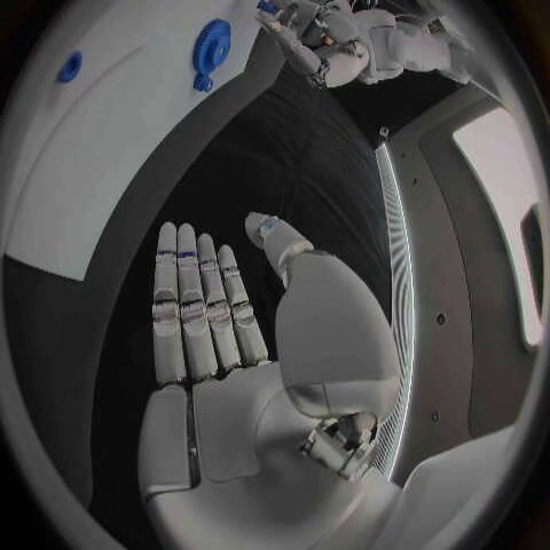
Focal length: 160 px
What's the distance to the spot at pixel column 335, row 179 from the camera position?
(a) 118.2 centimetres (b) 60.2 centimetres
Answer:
a
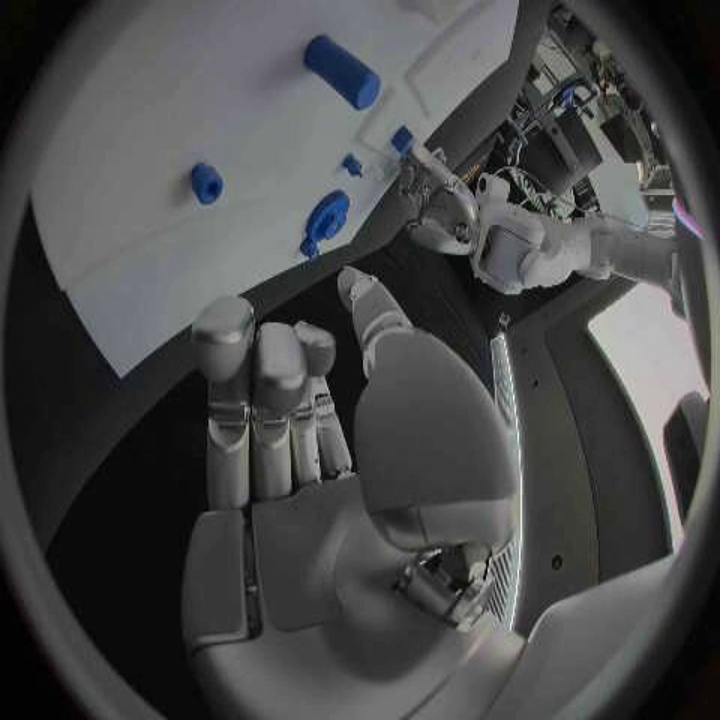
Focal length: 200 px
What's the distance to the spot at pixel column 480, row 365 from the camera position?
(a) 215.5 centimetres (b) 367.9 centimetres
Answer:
a
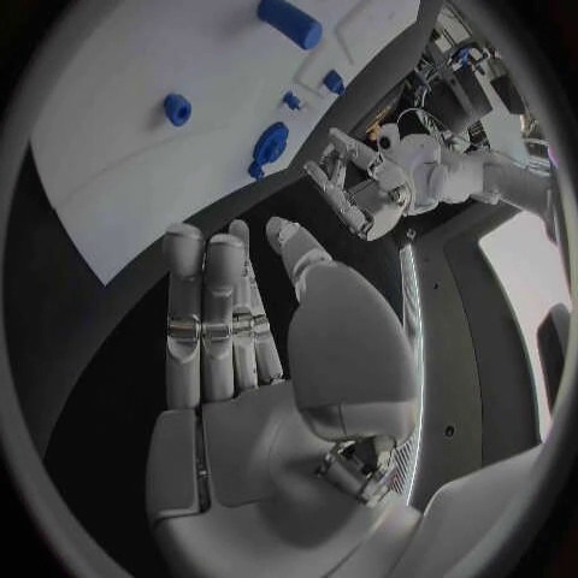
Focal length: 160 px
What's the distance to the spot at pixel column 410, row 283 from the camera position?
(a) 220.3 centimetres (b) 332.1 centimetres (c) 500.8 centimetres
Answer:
a
